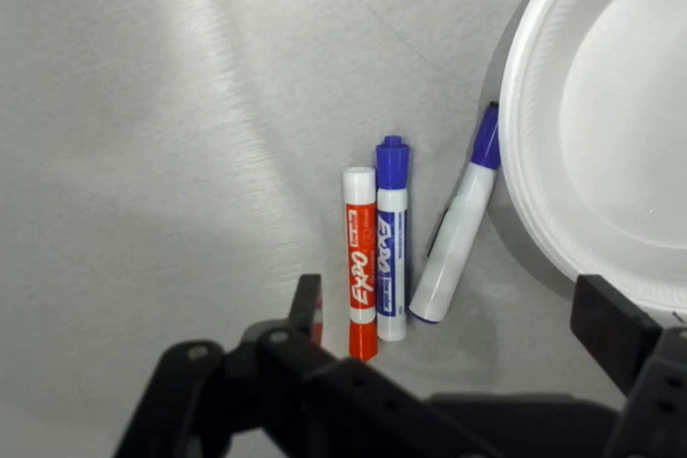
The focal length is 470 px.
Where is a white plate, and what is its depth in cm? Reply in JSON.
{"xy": [631, 93], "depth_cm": 24.1}
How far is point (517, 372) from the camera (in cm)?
30.1
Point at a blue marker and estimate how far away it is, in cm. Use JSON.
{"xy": [391, 151], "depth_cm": 24.4}
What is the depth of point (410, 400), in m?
0.088
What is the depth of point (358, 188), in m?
0.252
